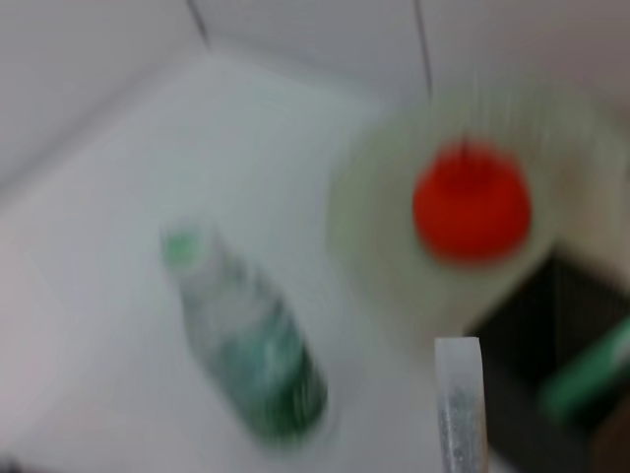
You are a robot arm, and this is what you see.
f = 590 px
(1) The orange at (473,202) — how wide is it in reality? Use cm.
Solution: 8.7 centimeters.
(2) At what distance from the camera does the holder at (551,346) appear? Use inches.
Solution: 13.9 inches.
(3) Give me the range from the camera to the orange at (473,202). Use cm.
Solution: 42.9 centimeters.
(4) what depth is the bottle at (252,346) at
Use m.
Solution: 0.326 meters.
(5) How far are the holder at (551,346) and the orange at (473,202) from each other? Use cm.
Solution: 12.1 centimeters.
